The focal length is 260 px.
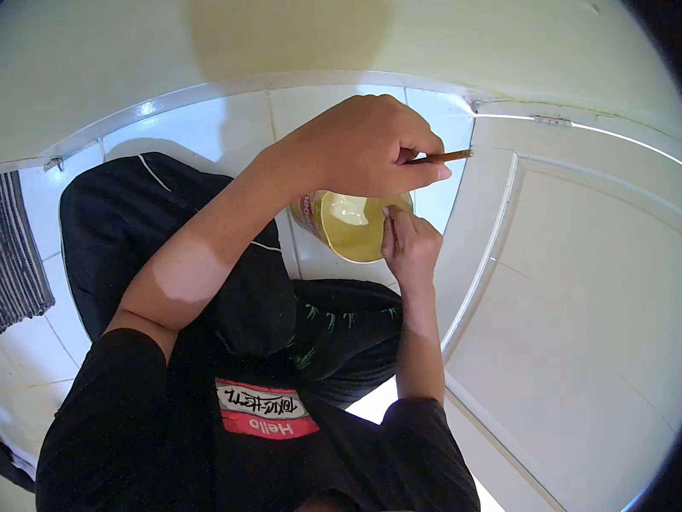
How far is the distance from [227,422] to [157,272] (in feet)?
0.539

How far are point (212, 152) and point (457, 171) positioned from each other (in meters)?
0.592

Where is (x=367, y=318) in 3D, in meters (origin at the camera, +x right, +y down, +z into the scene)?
(0.049, 0.112, 0.467)

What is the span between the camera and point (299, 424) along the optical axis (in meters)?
0.263

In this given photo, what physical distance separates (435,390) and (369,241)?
0.980 ft

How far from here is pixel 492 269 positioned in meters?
0.537

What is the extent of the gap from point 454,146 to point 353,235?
0.390 m

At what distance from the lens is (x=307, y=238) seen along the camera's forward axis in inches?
19.81

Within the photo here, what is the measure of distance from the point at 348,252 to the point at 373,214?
85 mm

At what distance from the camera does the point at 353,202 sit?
469mm

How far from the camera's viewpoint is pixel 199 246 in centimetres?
19.9

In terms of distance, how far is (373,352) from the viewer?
18.65 inches

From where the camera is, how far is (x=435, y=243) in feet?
1.111

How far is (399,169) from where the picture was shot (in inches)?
7.42

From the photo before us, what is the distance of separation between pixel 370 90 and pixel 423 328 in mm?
451

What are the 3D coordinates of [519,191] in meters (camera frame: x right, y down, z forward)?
(0.417, -0.148, 0.490)

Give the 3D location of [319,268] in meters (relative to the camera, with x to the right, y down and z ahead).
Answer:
(-0.041, 0.024, 0.501)

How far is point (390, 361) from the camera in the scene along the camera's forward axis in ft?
1.600
